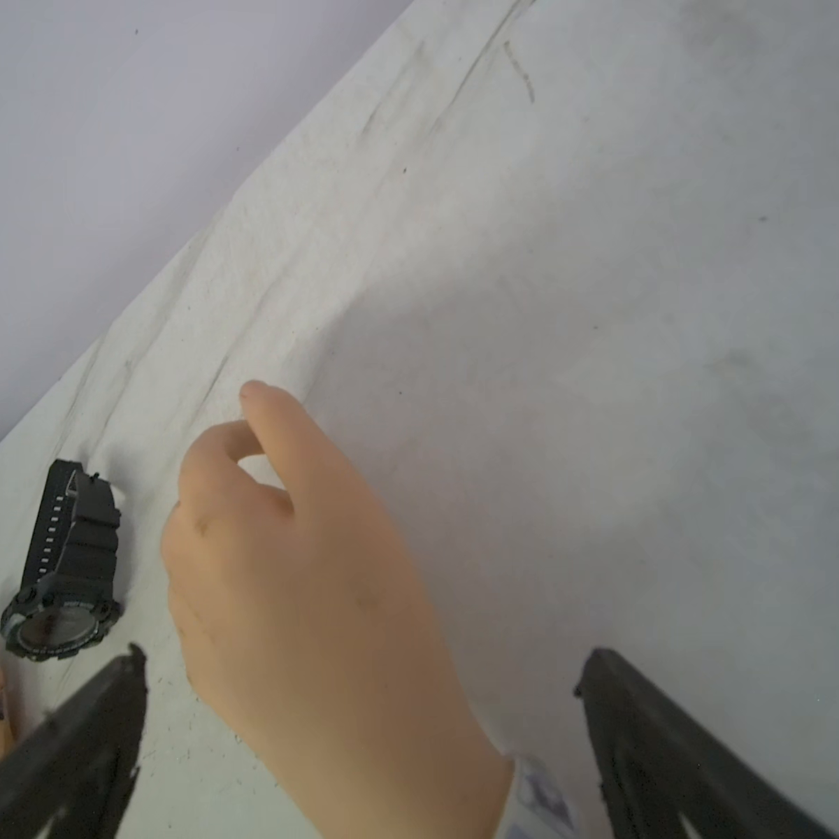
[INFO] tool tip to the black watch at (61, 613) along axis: 4.5 inches
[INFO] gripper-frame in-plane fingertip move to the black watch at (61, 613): Left by 6.2 inches / down by 4.4 inches
